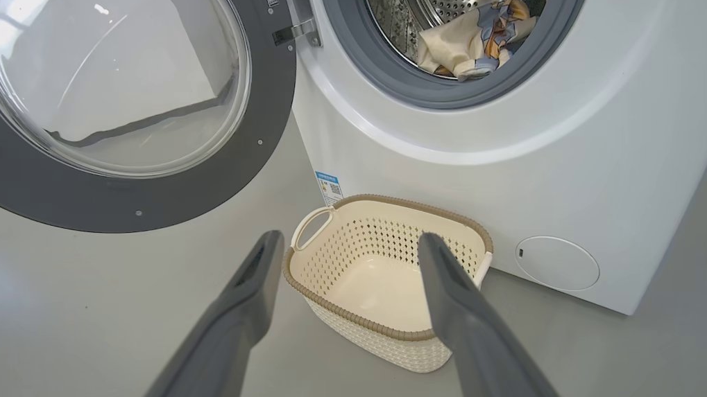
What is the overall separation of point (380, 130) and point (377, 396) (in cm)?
37.4

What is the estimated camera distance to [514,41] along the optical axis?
0.449 meters

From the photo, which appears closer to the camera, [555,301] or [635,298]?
[635,298]

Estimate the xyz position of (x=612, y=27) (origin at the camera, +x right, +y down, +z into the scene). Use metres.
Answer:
(0.224, -0.148, 0.288)

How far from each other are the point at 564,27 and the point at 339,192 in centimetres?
46.4

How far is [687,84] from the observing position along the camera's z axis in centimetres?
27.0

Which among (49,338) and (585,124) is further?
(49,338)

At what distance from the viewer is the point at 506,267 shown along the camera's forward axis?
1.739ft

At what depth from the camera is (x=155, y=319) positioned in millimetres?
648

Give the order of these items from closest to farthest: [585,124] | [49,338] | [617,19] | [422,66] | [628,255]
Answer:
[617,19] → [585,124] → [628,255] → [422,66] → [49,338]

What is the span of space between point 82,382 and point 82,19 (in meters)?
0.597

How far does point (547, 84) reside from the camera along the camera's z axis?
1.148 feet

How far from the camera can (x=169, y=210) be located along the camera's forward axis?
458 mm

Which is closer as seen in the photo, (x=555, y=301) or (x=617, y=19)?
(x=617, y=19)

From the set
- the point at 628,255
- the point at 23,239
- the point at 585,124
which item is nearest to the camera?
the point at 585,124

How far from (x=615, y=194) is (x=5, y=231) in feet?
5.351

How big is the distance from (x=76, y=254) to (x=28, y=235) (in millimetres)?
321

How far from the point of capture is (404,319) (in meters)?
0.540

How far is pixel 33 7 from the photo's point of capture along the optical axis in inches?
11.80

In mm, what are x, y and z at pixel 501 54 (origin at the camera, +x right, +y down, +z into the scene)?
(197, -192, 450)

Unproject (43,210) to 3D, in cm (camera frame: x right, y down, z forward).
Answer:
(-35.1, 1.5, 36.2)

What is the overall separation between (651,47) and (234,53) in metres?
0.432

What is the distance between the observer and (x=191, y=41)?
1.297ft
